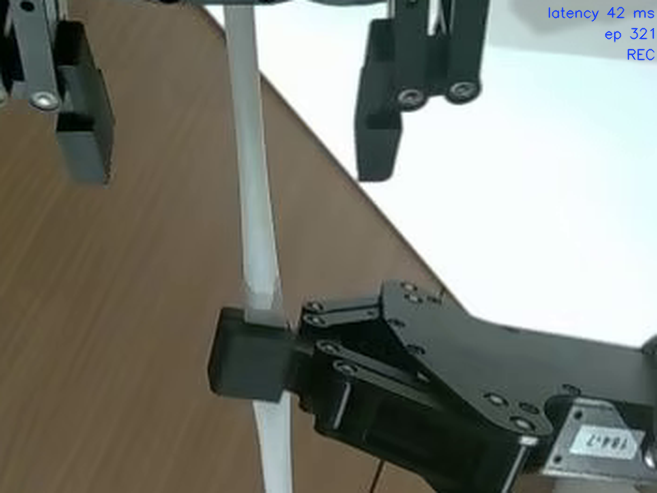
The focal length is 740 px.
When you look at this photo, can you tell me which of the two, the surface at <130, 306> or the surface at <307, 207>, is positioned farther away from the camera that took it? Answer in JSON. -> {"value": "surface at <307, 207>"}
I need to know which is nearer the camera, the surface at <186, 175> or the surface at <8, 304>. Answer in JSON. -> {"value": "surface at <8, 304>"}
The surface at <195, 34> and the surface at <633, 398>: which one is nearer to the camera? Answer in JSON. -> {"value": "surface at <633, 398>"}
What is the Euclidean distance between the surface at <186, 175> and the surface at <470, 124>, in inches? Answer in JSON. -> {"value_in": 8.0}
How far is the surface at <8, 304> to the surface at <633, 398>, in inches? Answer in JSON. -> {"value_in": 13.0}
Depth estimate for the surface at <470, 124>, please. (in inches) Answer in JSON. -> {"value_in": 21.2}
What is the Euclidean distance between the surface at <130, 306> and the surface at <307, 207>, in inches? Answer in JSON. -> {"value_in": 7.6}
